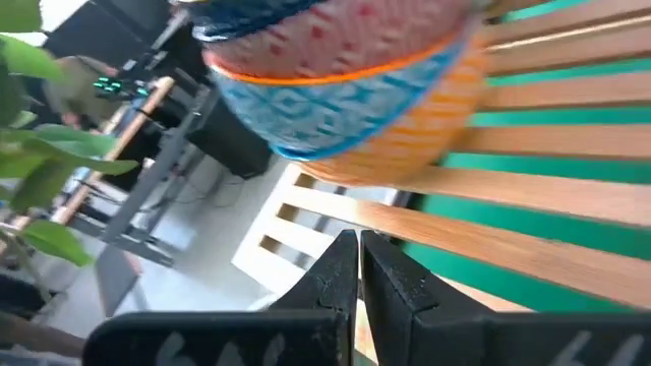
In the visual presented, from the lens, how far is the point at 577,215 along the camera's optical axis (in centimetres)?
12.2

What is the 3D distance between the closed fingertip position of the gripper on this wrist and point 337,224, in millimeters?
95

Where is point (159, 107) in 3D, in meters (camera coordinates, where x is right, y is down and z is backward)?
(-1.224, -0.572, -2.371)

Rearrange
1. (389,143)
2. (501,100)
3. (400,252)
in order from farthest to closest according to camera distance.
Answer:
(501,100) → (389,143) → (400,252)

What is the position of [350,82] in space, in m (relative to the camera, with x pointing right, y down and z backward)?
(0.008, -0.035, -0.112)

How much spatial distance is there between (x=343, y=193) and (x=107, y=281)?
116.07 inches

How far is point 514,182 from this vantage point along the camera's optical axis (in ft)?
0.467

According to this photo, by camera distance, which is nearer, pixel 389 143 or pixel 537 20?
pixel 389 143

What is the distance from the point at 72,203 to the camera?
2256 mm

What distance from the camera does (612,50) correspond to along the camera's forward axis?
0.147m

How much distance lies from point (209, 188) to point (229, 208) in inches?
20.30

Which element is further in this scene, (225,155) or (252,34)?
(225,155)

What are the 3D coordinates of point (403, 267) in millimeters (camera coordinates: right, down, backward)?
(17, 19, -76)

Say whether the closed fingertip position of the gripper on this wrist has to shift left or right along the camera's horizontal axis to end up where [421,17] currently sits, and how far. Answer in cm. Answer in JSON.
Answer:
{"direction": "right", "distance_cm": 2.0}

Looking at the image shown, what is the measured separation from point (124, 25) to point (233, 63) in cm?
300.5

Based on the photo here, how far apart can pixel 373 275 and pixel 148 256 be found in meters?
2.815

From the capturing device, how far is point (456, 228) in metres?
0.148

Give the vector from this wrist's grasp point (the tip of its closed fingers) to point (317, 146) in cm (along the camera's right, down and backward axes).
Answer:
(-1.4, -3.5, -2.5)

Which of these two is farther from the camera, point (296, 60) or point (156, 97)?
point (156, 97)

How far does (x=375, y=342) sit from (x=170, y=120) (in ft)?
9.232

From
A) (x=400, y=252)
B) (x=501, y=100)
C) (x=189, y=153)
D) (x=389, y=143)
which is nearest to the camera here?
(x=400, y=252)

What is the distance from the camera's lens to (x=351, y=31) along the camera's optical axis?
0.101 m

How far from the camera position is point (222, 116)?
2.179m

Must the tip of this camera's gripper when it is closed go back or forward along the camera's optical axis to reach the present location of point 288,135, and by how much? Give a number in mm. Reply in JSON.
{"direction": "forward", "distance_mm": 25}

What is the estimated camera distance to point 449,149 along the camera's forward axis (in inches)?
6.76

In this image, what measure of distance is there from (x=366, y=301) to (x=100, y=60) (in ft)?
10.193

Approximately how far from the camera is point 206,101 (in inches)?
91.41
